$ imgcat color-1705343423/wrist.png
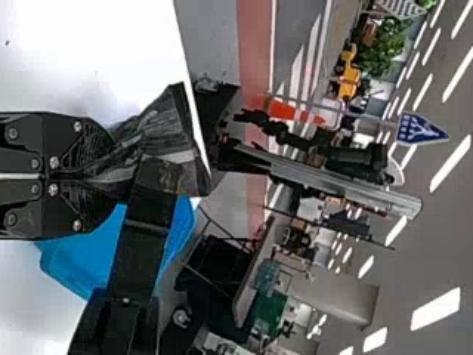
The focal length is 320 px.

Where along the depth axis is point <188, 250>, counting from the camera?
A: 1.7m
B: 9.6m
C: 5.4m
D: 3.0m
D: 3.0m
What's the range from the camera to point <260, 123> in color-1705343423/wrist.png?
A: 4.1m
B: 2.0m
B: 2.0m
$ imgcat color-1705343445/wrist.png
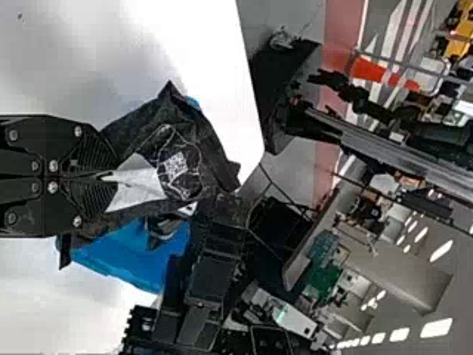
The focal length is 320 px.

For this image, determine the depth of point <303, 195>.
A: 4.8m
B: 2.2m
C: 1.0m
A: 4.8m
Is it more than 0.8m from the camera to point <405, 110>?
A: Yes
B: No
A: Yes
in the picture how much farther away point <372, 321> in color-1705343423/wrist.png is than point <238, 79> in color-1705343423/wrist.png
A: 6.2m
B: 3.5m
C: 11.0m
B: 3.5m
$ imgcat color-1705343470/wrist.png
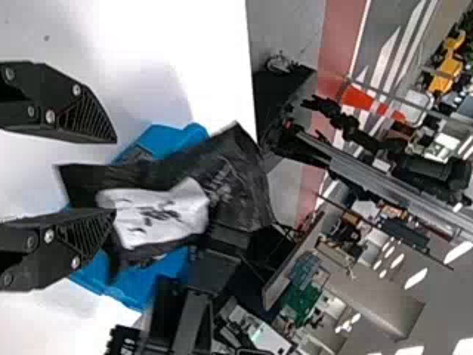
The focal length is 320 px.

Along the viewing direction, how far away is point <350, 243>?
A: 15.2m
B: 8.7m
B: 8.7m
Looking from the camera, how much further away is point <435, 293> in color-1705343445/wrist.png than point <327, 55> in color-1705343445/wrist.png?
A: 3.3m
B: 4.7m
A: 3.3m
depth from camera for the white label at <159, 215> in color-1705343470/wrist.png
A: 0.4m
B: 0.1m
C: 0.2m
C: 0.2m
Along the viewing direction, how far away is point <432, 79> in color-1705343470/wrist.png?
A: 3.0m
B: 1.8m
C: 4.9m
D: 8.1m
D: 8.1m
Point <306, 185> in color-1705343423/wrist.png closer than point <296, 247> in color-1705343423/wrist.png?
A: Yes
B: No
A: Yes
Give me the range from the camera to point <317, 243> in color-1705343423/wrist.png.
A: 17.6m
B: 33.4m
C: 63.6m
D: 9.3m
D: 9.3m
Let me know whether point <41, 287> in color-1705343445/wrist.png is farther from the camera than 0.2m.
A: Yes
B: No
A: Yes
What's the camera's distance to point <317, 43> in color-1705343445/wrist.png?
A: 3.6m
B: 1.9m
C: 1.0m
B: 1.9m
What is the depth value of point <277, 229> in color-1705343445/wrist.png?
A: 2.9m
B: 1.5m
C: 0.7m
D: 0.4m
A: 2.9m
